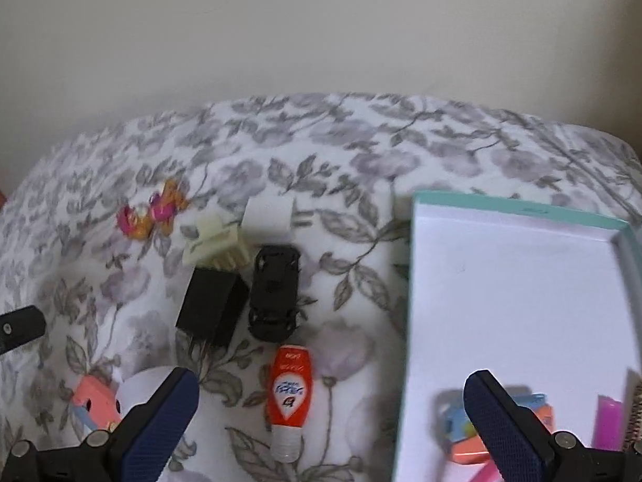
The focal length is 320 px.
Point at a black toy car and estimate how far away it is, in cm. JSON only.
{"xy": [277, 291], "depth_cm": 22.4}
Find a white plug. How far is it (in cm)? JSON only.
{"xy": [270, 217], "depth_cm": 25.8}
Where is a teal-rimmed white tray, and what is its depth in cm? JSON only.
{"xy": [521, 274], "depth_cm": 22.7}
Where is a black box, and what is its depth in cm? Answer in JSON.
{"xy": [211, 304], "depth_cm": 21.9}
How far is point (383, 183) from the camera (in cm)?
29.5
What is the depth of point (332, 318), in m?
0.232
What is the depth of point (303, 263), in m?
0.260
